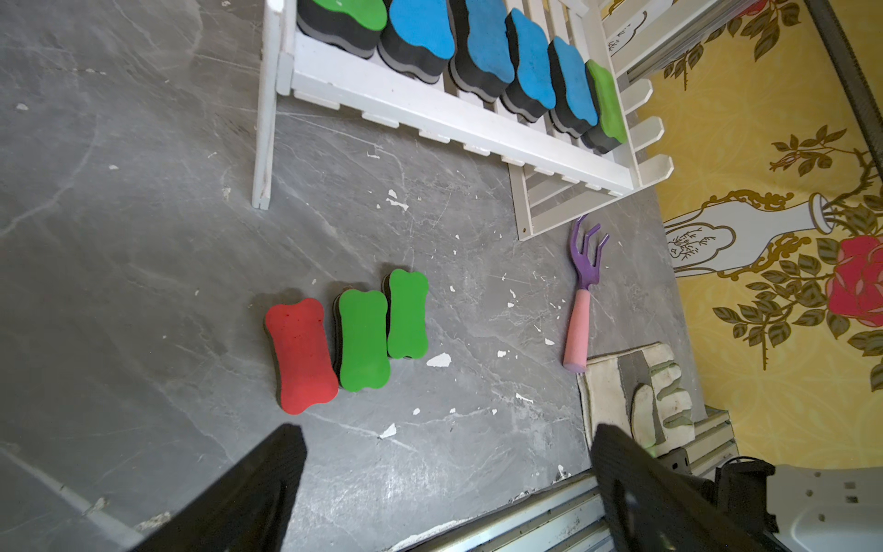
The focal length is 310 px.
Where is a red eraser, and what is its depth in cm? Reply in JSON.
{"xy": [308, 380], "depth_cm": 21.3}
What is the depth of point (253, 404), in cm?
21.1
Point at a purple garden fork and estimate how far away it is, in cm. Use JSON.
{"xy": [590, 271], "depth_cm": 44.1}
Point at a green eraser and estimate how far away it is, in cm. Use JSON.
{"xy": [406, 286], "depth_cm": 27.2}
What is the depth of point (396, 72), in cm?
15.6
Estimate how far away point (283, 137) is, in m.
0.26
